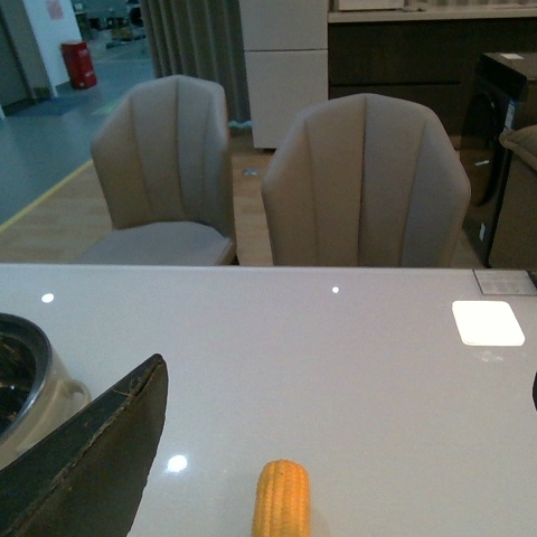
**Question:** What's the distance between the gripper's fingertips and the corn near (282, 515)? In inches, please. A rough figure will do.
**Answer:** 12 inches

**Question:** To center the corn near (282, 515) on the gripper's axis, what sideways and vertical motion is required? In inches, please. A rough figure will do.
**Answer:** 1 inch left, then 11 inches down

